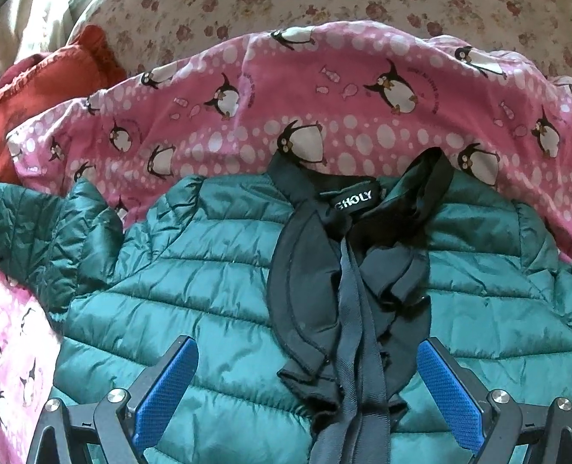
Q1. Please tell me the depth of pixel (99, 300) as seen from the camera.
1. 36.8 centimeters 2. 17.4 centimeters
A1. 2

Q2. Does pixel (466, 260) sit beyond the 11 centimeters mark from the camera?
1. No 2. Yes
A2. 2

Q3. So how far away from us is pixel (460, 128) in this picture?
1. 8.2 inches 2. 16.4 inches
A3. 1

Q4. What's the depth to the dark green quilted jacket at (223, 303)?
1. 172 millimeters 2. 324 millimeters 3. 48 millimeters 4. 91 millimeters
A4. 1

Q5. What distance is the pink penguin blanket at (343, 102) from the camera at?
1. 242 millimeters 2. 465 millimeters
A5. 1

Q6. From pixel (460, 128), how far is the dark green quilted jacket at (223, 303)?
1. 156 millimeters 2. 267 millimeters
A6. 2

